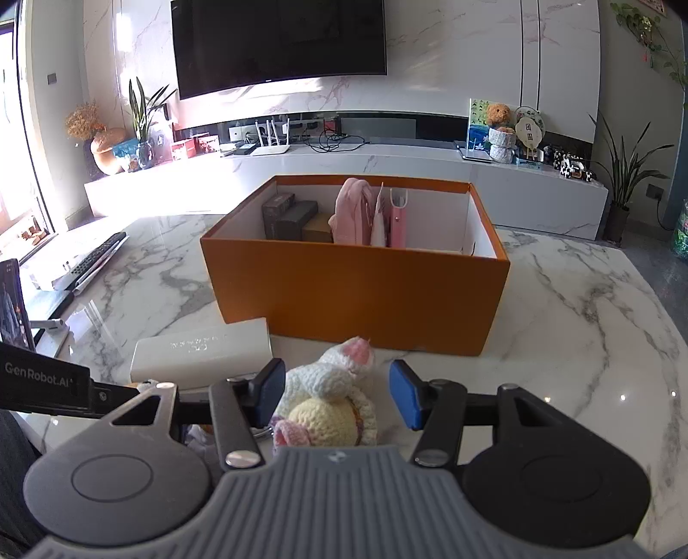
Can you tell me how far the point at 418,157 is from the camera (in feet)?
4.60

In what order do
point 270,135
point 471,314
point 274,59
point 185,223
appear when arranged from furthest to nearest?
1. point 270,135
2. point 274,59
3. point 185,223
4. point 471,314

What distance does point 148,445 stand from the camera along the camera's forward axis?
0.05m

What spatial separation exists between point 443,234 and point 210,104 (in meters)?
1.82

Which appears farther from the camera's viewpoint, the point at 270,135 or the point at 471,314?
the point at 270,135

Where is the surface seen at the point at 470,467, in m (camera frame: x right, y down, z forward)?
(0.025, 0.034, 0.051)

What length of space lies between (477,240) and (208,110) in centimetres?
191.1

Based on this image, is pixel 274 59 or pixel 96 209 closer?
pixel 274 59

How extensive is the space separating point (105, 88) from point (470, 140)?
257.7 cm

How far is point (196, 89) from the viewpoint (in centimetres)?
147.2

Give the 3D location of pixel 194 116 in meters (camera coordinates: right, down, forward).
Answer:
(-0.910, -1.093, 1.687)

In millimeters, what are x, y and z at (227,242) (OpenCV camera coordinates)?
(-107, -45, 298)

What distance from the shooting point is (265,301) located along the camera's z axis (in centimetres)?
33.1

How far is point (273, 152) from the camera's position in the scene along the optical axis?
1546 mm

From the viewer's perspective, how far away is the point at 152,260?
52.2 cm

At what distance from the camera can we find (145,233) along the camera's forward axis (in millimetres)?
630

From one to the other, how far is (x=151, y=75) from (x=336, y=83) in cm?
129.5

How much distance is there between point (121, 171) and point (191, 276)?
6.718ft

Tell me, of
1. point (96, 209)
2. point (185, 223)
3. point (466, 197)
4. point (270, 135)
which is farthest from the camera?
point (96, 209)

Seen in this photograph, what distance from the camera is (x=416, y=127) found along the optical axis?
1568mm

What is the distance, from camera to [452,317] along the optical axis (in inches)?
11.51

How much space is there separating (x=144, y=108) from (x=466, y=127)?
196.9 cm

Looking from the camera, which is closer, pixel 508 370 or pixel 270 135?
pixel 508 370
